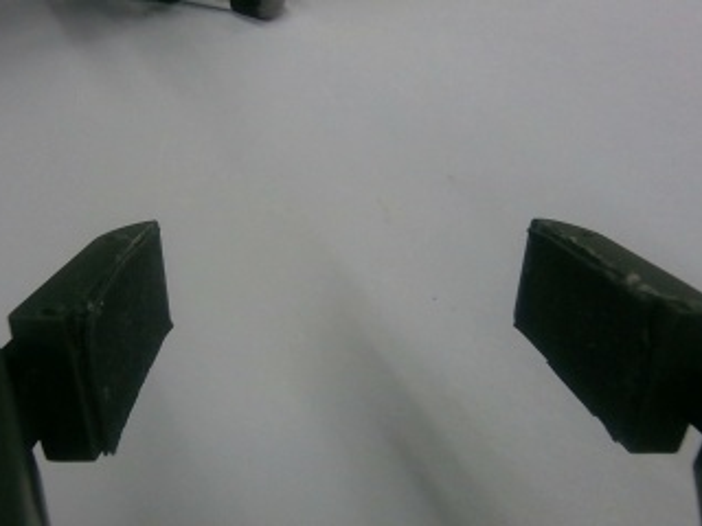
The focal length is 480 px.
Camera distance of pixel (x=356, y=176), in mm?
The camera sees pixel (x=356, y=176) at a depth of 209 mm.
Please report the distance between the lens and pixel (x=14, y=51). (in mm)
Pixel (x=14, y=51) has a depth from the camera of 294 mm.
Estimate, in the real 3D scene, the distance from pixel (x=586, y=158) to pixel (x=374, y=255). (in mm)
A straight line from pixel (x=586, y=158) to pixel (x=374, y=255) would be 100 mm long.
